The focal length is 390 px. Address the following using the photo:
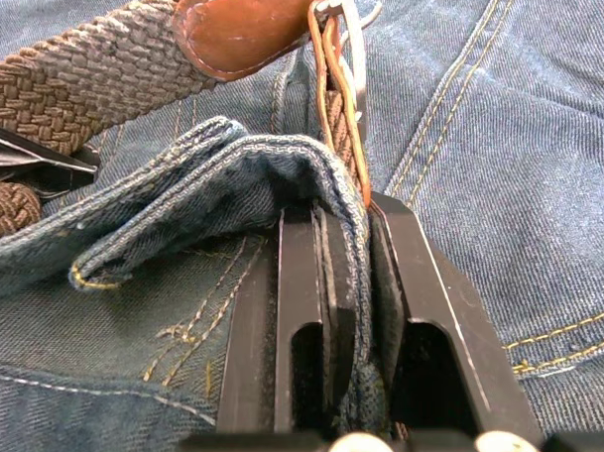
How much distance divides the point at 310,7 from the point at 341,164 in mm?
37

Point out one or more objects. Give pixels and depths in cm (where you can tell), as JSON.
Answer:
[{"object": "denim shorts", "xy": [185, 177], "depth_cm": 7.8}, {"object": "buckle", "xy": [346, 49]}]

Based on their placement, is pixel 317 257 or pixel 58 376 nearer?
pixel 317 257

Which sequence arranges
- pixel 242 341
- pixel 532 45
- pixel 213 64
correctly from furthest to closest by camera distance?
pixel 532 45, pixel 213 64, pixel 242 341

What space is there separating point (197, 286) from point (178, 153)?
3.3cm

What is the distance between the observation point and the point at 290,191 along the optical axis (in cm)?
8.3

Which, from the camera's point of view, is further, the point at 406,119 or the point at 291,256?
the point at 406,119

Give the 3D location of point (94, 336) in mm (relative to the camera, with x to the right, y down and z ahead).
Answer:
(-49, 26, 91)

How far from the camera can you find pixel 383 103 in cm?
12.4

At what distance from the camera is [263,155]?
76 mm

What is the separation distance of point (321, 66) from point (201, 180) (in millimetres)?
35

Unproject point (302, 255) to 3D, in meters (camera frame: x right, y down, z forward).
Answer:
(0.000, 0.005, 0.067)

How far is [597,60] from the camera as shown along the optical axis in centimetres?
12.7

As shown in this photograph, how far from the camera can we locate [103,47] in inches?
3.92

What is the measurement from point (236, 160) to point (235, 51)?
40 millimetres

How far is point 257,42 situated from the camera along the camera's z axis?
0.098 m

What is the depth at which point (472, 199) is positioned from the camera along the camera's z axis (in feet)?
0.331

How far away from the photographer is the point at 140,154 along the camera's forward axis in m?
0.127
